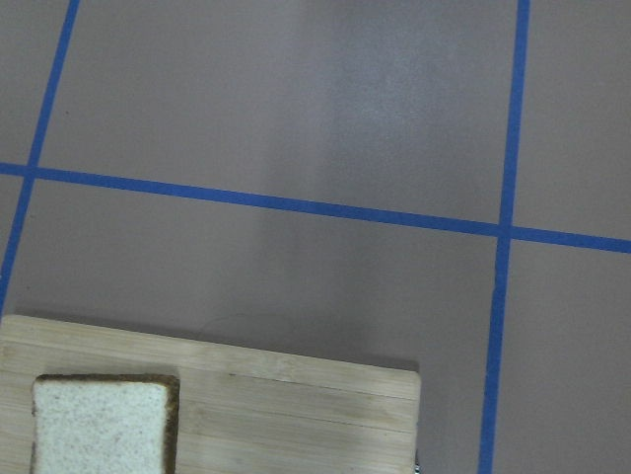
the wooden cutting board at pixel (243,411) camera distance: 33.7 cm
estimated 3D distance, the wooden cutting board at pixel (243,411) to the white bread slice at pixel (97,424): 10.8 cm
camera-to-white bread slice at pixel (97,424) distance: 33.5 cm
